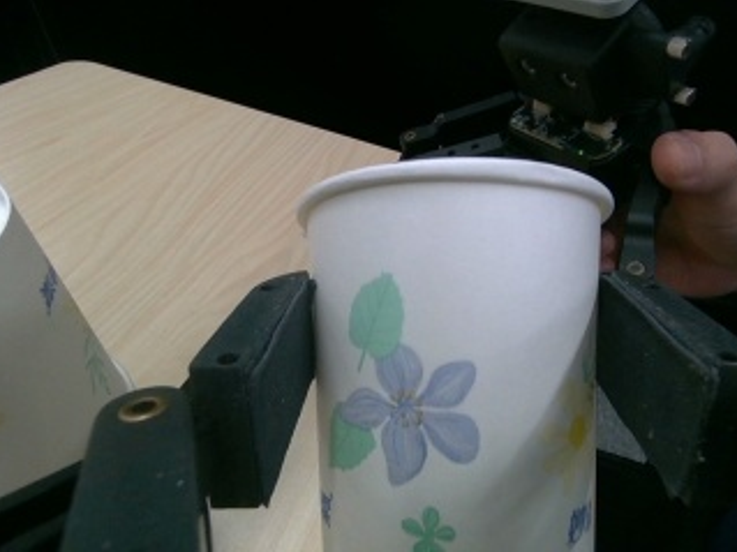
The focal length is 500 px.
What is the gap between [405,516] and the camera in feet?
0.260

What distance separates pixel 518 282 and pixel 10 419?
11.9 cm

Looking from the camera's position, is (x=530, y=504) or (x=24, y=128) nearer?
(x=530, y=504)

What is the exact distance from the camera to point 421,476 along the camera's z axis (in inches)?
3.07

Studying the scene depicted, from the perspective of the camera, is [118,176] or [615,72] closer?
[615,72]

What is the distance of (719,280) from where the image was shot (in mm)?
226

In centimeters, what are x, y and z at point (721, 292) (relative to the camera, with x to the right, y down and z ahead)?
(17.3, 0.8, 23.1)

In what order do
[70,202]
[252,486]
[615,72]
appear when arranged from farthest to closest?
[70,202] > [615,72] > [252,486]

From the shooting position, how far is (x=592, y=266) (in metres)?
0.086

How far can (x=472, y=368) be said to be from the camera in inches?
3.02

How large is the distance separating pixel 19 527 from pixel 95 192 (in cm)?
39.8

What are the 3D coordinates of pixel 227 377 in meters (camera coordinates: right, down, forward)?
(-0.019, 0.014, 0.071)

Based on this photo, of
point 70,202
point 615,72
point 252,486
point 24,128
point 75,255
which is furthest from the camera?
point 24,128

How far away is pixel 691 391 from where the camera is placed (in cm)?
6.5

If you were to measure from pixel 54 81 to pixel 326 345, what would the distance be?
0.584m

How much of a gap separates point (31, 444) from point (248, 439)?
88 millimetres

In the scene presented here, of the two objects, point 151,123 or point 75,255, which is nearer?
point 75,255

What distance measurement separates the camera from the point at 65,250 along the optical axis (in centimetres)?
36.1

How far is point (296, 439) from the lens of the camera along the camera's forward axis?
276mm

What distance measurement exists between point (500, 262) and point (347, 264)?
26 millimetres

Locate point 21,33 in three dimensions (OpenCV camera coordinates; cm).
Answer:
(-80.4, -56.6, 122.8)

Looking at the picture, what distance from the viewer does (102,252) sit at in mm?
362
